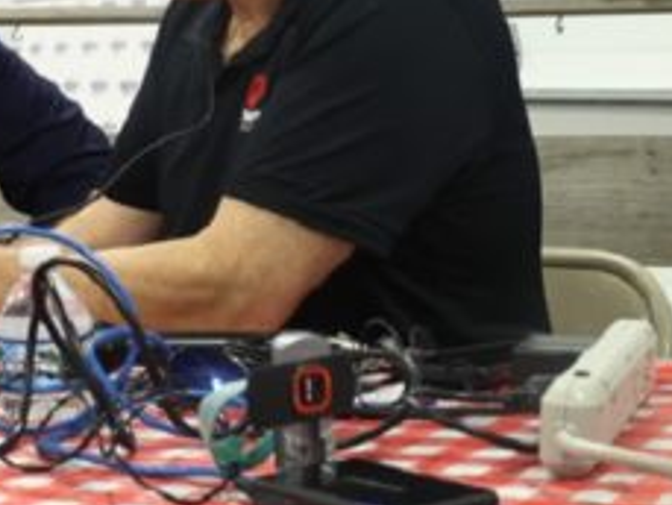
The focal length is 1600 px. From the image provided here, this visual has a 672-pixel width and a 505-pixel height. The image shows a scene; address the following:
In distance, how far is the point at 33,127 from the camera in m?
2.13

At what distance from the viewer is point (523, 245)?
1.57 metres

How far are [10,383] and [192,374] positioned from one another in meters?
0.13

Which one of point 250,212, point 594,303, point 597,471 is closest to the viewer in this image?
point 597,471

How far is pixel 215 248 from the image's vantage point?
137cm

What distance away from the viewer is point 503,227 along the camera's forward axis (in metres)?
1.55

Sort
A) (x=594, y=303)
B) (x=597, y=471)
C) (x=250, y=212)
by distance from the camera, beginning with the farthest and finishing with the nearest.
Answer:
1. (x=594, y=303)
2. (x=250, y=212)
3. (x=597, y=471)

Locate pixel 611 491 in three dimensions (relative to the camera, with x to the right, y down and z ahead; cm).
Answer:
(15, 13, 88)

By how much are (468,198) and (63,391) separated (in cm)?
54

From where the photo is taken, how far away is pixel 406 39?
147 cm

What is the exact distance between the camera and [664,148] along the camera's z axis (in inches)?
97.7

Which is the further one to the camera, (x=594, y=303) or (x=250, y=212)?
(x=594, y=303)

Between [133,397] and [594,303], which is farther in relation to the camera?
[594,303]

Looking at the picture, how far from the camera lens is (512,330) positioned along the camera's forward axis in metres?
1.53

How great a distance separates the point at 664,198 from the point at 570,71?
1411mm

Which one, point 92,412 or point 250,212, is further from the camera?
point 250,212

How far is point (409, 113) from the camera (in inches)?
57.0

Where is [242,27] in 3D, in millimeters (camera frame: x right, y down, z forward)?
(-103, -247, 1753)

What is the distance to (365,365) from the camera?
1114 millimetres

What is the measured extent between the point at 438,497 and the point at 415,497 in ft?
0.04

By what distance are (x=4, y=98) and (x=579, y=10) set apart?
99cm

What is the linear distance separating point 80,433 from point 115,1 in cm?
471

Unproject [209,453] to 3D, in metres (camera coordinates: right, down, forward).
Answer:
(-0.07, 0.12, 0.94)
